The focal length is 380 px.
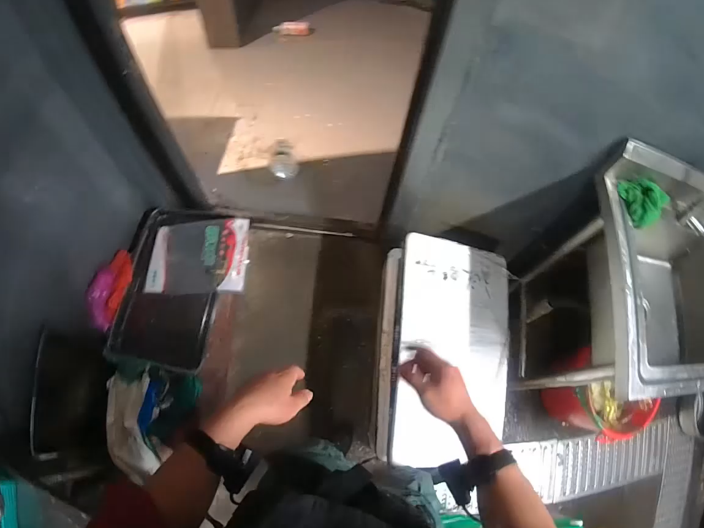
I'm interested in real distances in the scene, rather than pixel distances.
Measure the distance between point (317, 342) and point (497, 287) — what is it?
0.692m

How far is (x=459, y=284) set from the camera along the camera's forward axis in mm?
1167

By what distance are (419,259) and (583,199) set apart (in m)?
0.573

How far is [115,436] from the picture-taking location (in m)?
0.997

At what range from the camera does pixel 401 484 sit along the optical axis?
74.6cm

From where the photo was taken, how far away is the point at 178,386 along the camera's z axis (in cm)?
117.9

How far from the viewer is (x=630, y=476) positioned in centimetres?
124.6

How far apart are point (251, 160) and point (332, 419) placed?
1314 mm

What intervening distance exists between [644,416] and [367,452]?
1.103 metres

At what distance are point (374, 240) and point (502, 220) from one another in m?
0.538

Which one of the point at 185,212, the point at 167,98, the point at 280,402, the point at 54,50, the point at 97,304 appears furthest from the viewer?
the point at 167,98

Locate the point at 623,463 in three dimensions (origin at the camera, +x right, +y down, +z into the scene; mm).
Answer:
(1345, 981, 1304)

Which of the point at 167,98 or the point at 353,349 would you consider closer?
the point at 353,349

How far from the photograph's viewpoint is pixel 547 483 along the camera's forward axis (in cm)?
126.0

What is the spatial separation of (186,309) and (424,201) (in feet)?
2.856

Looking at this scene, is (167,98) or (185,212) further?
(167,98)

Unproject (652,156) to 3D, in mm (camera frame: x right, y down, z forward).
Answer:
(785, -281, 722)

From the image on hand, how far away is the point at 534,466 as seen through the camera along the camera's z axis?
1.293 metres

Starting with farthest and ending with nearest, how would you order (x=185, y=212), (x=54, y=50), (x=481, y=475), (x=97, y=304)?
(x=185, y=212), (x=97, y=304), (x=54, y=50), (x=481, y=475)

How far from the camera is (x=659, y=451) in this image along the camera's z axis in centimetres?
127.9

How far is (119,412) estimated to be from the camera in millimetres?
1002

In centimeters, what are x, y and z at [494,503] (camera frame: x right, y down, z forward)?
(17.3, 28.7, 36.2)
